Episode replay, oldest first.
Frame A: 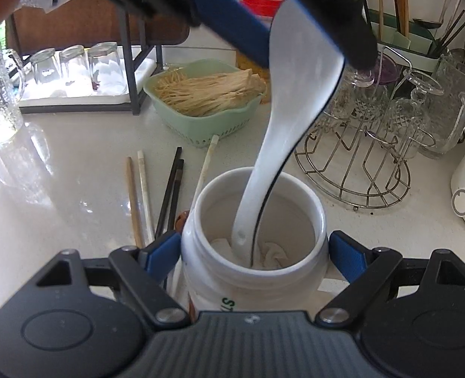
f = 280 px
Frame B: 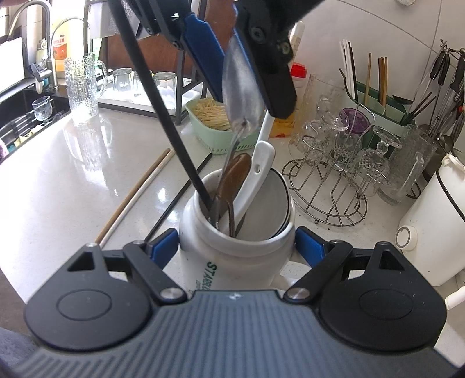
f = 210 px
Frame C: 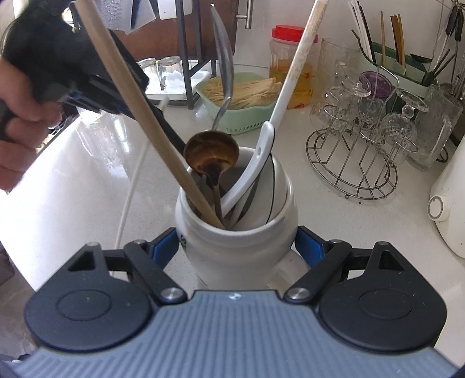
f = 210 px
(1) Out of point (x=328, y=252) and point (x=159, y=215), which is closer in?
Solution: point (x=328, y=252)
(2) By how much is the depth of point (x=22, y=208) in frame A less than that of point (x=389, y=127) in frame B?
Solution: 0.085 m
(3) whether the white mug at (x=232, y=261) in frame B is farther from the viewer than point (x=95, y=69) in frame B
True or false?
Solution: false
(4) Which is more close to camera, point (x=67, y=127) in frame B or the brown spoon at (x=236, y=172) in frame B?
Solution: the brown spoon at (x=236, y=172) in frame B
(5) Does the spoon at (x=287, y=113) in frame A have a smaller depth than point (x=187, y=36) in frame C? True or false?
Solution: true
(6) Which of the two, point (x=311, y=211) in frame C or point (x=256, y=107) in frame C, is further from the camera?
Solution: point (x=256, y=107) in frame C
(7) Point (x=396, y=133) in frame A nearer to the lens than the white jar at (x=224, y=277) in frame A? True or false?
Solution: false
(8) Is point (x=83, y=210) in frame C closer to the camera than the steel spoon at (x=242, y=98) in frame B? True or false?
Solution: false
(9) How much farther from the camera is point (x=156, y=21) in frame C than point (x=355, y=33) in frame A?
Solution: 0.293 m
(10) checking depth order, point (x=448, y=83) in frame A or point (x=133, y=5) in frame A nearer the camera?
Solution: point (x=133, y=5) in frame A
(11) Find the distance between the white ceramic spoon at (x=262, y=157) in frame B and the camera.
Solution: around 0.120 m
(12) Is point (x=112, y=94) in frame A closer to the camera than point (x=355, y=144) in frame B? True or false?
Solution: false
